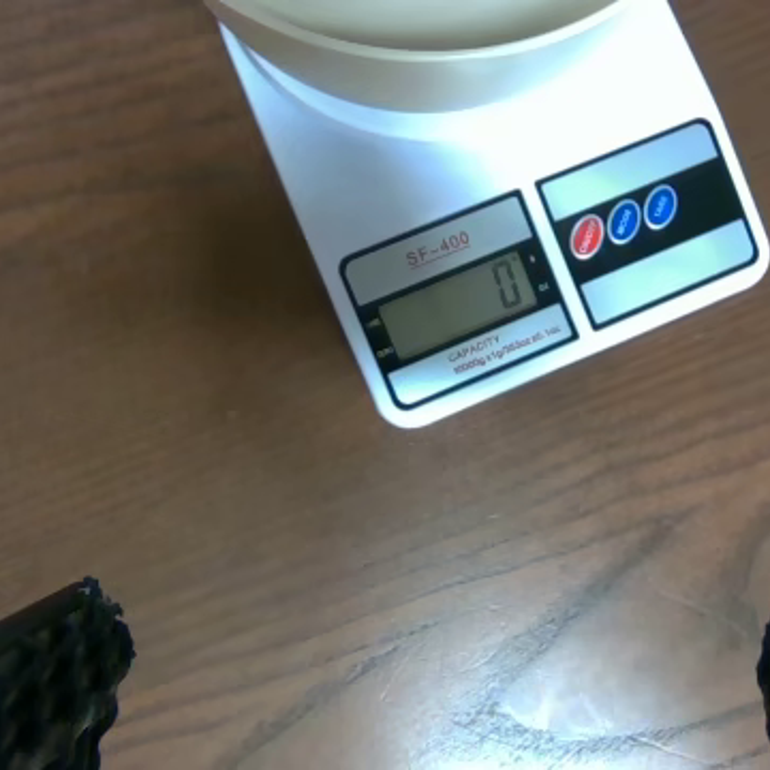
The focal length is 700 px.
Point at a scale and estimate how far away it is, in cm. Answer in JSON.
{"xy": [531, 223], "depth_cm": 23.7}
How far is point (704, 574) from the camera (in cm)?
24.8
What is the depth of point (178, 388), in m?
0.244
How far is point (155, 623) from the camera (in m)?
0.236
